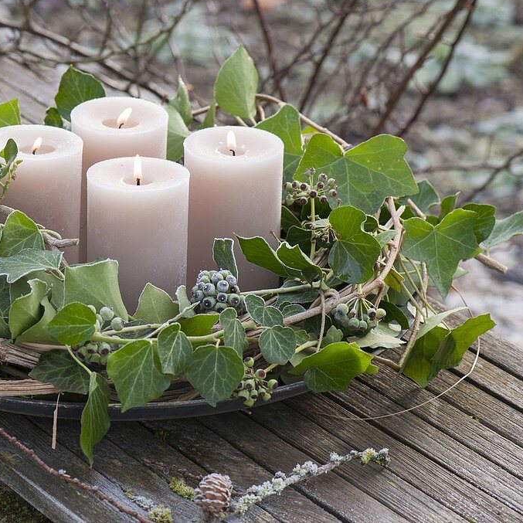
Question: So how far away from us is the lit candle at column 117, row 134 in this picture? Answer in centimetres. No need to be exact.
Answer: About 102 centimetres from the camera.

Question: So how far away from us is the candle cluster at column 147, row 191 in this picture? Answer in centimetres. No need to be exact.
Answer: About 94 centimetres from the camera.

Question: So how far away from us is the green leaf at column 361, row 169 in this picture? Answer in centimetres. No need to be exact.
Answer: About 100 centimetres from the camera.

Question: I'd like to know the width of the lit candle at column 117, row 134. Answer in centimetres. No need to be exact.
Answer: About 8 centimetres.

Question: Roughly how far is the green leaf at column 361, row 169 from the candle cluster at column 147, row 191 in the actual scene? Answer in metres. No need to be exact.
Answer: I get 0.17 metres.

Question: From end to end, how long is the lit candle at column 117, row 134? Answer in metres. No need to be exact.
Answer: Best guess, 0.13 metres.

